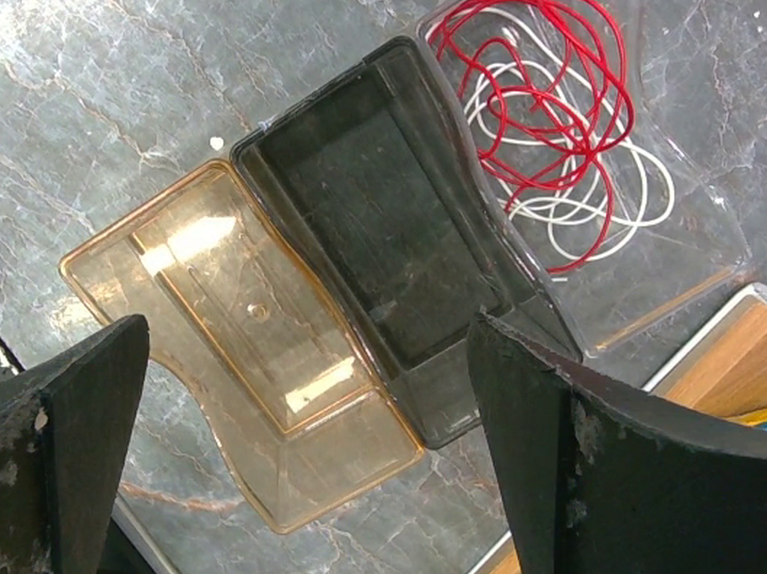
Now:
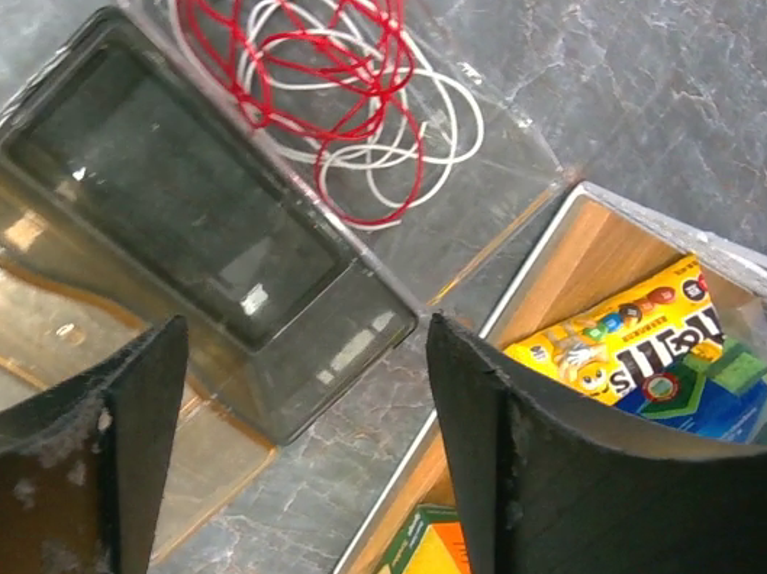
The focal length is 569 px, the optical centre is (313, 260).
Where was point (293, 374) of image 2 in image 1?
[446, 391]
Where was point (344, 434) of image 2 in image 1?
[464, 478]
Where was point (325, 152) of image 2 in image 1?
[516, 200]
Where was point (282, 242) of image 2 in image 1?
[455, 274]
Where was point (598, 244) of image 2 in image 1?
[761, 348]
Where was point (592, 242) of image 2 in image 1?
[755, 345]
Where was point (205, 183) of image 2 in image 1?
[405, 205]
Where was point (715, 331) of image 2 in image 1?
out of view
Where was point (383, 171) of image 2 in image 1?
[564, 228]
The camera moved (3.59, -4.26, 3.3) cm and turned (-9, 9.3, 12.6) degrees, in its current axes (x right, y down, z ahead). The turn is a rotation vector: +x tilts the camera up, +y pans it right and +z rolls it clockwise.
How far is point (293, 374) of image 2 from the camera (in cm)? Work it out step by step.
In image 1: (446, 391)
Lens distortion: small
Corrected for the turn = (446, 391) rotated by (9, -9.3, -12.6) degrees = (365, 277)
Shift in y = 277 - 374 = -97 px
Pixels from centre = 277 - 260 = 17 px
Depth = (focal length * move down - pixels from centre * move ahead) / shift = (569 * (-4.26) - 17 * 3.3) / (-97) = (-2423.94 - 56.1) / (-97) = -2480.04 / (-97) = 25.6 cm
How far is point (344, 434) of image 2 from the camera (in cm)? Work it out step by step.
In image 1: (464, 478)
Lens distortion: small
Corrected for the turn = (464, 478) rotated by (9, -9.3, -12.6) degrees = (396, 351)
Shift in y = 351 - 434 = -83 px
Pixels from centre = 351 - 260 = 91 px
Depth = (focal length * move down - pixels from centre * move ahead) / shift = (569 * (-4.26) - 91 * 3.3) / (-83) = (-2423.94 - 300.3) / (-83) = -2724.24 / (-83) = 32.8 cm
